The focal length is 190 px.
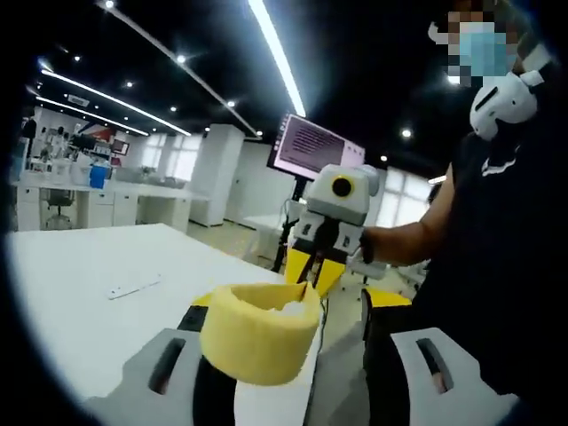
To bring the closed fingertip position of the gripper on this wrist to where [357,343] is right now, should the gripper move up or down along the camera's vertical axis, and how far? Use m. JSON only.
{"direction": "down", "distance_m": 0.269}

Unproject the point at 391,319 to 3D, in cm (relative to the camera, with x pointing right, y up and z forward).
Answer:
(4.4, -5.2, 6.9)

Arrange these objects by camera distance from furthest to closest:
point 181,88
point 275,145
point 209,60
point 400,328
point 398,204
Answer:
1. point 398,204
2. point 181,88
3. point 209,60
4. point 275,145
5. point 400,328

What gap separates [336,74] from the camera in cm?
213.8

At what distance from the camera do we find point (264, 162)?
4.99m

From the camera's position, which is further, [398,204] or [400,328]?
[398,204]

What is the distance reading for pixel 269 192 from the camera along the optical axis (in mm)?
4905

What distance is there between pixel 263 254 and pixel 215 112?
3.56m

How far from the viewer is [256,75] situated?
2.43 meters

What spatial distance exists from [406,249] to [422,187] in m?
5.23

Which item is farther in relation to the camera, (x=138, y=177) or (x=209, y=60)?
(x=138, y=177)

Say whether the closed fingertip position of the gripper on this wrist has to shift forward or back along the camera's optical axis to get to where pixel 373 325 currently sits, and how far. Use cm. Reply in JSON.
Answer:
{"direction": "back", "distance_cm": 5.6}

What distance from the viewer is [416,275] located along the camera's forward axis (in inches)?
106.82

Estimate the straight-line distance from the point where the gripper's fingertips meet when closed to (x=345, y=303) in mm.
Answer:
2436

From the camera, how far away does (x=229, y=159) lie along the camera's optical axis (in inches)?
169.35

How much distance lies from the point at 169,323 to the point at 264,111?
13.318ft

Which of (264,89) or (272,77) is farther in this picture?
(264,89)

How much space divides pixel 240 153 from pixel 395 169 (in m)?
4.41

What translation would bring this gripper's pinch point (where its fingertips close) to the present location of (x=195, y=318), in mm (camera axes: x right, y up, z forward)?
(-43, 2, -60)

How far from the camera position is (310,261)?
168mm

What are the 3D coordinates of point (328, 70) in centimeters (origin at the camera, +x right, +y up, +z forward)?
(42.9, 195.6, 208.1)

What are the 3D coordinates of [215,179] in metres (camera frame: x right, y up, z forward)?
(-1.931, 0.700, 4.027)

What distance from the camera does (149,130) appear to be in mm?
4803

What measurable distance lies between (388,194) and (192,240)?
4736 mm

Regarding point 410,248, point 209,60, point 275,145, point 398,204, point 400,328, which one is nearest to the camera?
point 400,328

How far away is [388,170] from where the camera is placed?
15.153 feet

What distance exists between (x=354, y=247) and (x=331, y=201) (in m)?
0.06
